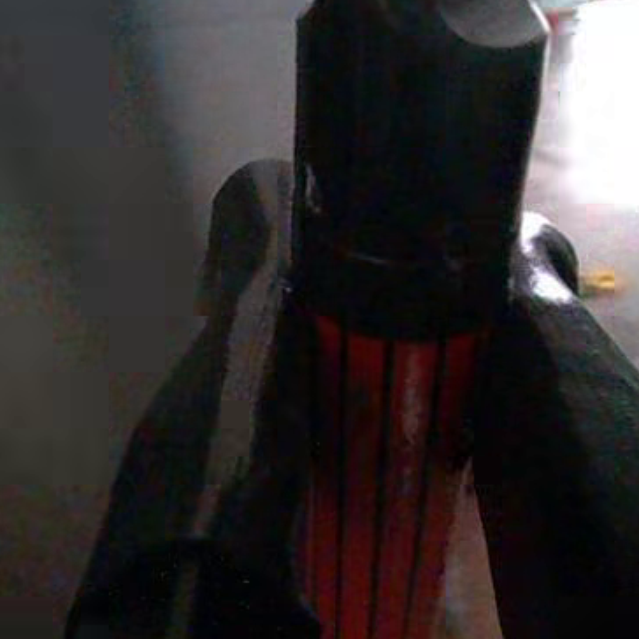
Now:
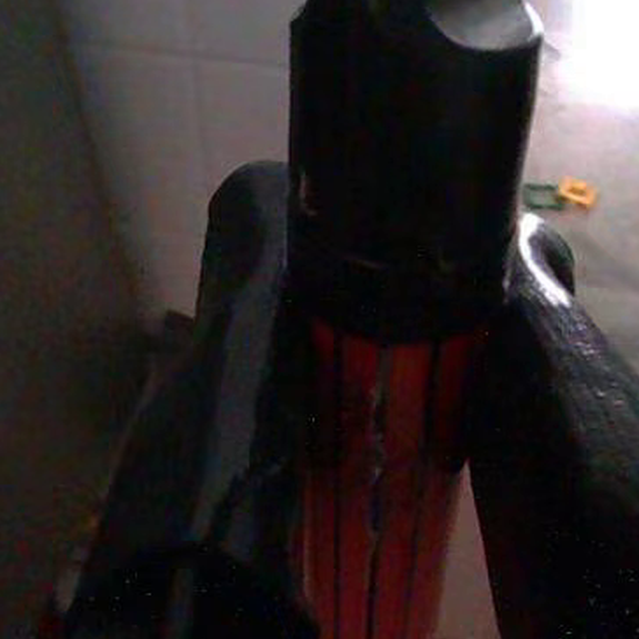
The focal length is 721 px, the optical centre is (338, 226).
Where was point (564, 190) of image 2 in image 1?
[594, 279]
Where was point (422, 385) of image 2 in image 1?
on the gripper
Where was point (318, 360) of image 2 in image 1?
on the gripper
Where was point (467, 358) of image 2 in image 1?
on the gripper
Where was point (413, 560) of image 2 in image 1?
on the gripper
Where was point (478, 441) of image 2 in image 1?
on the gripper
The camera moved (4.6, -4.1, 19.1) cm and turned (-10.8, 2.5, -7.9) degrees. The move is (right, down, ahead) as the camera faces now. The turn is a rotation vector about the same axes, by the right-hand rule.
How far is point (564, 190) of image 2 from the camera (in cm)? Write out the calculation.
Same point in image 1: (594, 279)
Lens distortion: small
Without the rotation = (594, 279) rotated by (10.8, -2.5, 7.9) degrees = (559, 175)
Shift in y = 175 − 190 = -15 px
Pixels from centre = 175 − 226 = -51 px
Depth = (focal length × move down − pixels from centre × move ahead) ÷ shift = (721 × (-4.1) − (-51) × 19.1) ÷ (-15) = (-2956.1 − (-974.1)) ÷ (-15) = -1982 ÷ (-15) = 132.1 cm
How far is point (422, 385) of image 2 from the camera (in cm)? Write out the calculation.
Same point in image 1: it moves with the camera, so can't triangulate
Depth ≈ 7.6 cm
